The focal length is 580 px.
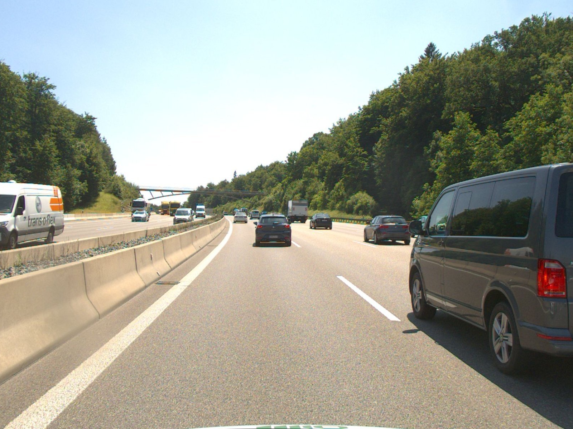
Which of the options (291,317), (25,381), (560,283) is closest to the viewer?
(560,283)

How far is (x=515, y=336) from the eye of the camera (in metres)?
5.51

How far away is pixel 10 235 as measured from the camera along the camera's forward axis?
23117 millimetres

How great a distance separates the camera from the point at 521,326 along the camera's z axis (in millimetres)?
5494

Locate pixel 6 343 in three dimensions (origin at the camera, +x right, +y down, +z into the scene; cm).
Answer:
(-267, 118, 546)

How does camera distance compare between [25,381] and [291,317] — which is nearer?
[25,381]

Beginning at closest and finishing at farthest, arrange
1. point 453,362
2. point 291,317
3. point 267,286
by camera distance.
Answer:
point 453,362 → point 291,317 → point 267,286

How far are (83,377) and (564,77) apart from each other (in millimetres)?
66662

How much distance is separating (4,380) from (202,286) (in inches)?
284

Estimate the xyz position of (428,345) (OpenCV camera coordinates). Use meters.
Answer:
(1.67, 1.48, 6.87)

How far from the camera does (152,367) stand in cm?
580

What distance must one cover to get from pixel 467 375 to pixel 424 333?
200cm

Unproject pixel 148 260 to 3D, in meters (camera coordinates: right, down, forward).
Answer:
(-3.10, 0.98, 12.89)

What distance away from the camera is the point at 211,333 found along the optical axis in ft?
24.3

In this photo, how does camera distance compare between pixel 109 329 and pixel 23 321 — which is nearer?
pixel 23 321

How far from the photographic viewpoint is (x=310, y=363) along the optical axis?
597 cm

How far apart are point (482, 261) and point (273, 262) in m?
12.2

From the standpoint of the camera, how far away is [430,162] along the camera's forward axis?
2911 inches

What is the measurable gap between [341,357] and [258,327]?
1895 millimetres

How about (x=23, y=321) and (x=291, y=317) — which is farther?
(x=291, y=317)

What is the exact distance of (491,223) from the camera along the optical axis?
20.3 ft

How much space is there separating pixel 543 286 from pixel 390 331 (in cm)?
307

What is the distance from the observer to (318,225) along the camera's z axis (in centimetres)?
5298
